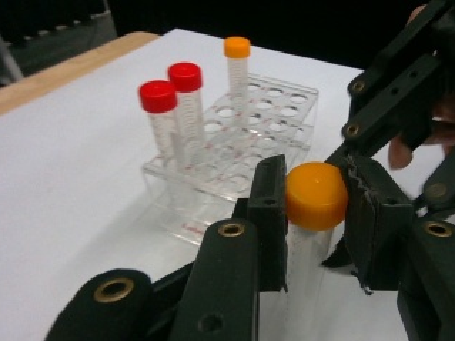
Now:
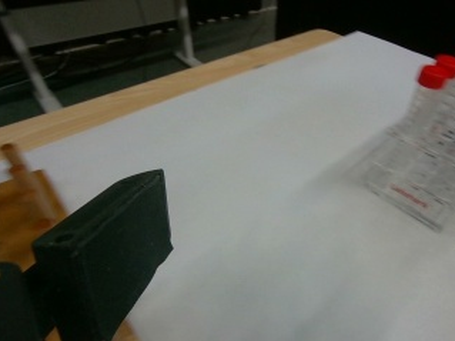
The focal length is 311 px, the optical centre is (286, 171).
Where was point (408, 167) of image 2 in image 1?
[188, 202]
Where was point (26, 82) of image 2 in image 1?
out of view
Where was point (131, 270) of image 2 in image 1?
on the gripper
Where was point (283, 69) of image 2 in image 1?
[72, 93]
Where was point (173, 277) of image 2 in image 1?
out of view
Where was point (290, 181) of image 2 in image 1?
[59, 254]
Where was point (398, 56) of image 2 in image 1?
[219, 50]
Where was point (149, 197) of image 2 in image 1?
on the gripper
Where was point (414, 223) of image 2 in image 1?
hidden
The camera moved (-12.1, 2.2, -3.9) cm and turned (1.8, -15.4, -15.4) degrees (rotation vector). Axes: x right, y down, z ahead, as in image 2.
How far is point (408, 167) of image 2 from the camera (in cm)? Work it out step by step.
Same point in image 1: (188, 202)
Lens distortion: small
Without the rotation = (188, 202) rotated by (-1.8, 15.4, 15.4) degrees = (268, 195)
Parallax in x = 268 - 408 = -140 px
Pixels from centre = 268 - 286 = -18 px
Depth = (focal length × move right - pixels from centre × move ahead) / parallax = (311 × (-12.1) - (-18) × (-3.9)) / (-140) = (-3763.1 - 70.2) / (-140) = -3833.3 / (-140) = 27.4 cm
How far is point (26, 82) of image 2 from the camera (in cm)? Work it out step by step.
Same point in image 1: out of view, so can't triangulate
Depth by eye ≈ 150.4 cm
